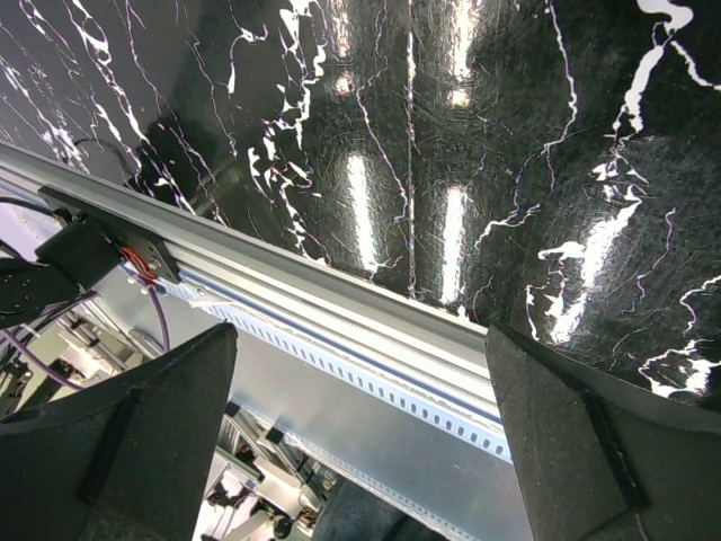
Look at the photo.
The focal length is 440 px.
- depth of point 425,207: 0.213 meters
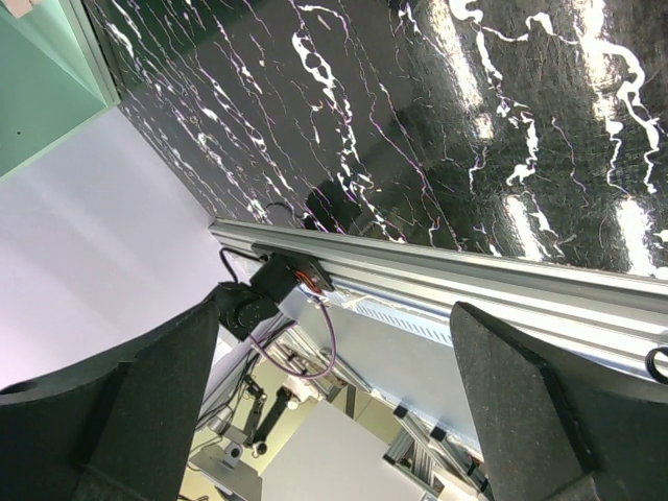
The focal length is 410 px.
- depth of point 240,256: 0.853 meters
